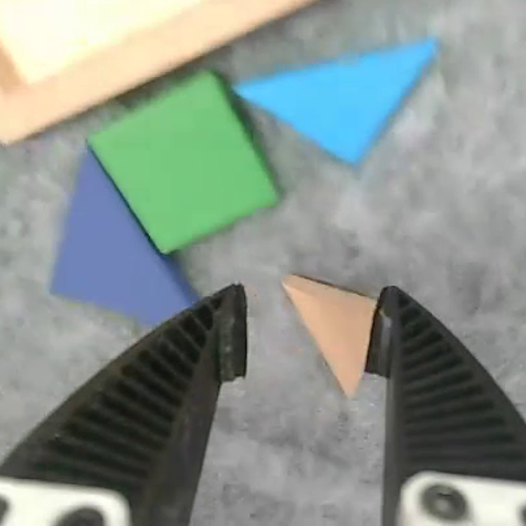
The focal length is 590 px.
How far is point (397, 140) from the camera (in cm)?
16.1
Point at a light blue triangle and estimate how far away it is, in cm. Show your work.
Pixel: (347, 102)
Edges: (334, 61), (360, 161)
Size in the image = √((360 − 334)² + (161 − 61)²) = 103 px
Physical size ≈ 2.6 cm
Distance from the camera = focal length × physical size / size in the image = 590 × 2.6 / 103 = 14.9 cm
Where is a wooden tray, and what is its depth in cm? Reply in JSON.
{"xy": [249, 4], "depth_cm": 13.7}
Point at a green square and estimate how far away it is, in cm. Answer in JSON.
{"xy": [184, 161], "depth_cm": 15.5}
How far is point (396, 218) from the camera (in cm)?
17.2
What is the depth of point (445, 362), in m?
0.104
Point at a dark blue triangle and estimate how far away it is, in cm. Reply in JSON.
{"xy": [112, 252], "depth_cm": 16.6}
